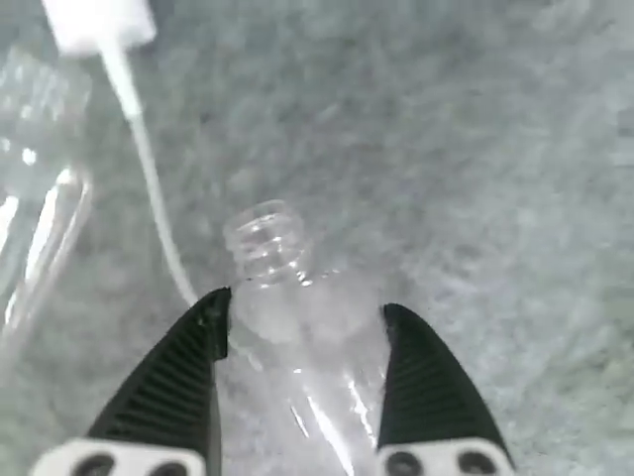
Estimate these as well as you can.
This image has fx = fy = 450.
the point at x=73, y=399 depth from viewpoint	0.164 metres.
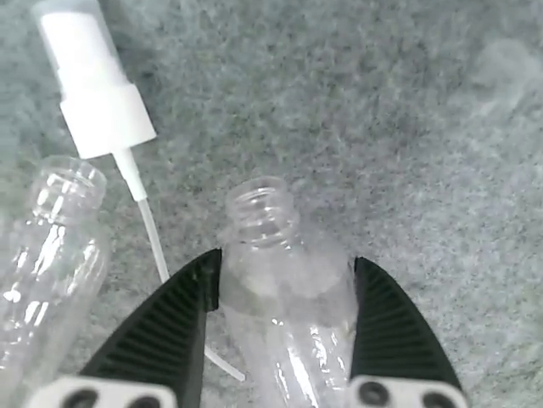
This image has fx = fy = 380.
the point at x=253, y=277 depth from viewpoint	0.127 metres.
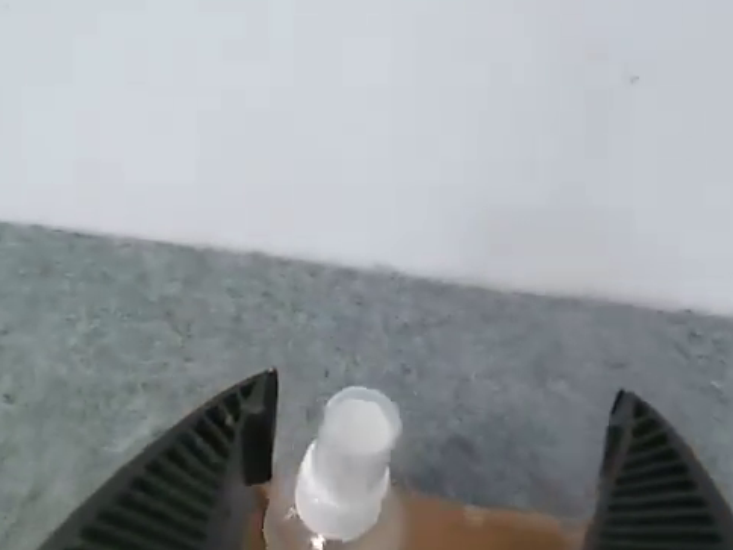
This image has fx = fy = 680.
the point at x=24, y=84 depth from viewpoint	0.379 metres.
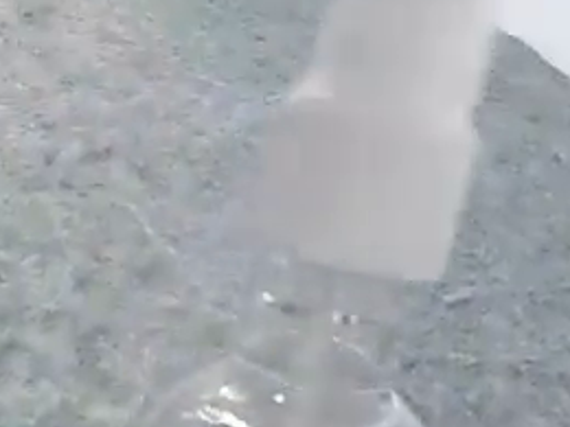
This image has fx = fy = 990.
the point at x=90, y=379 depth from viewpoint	0.259 metres.
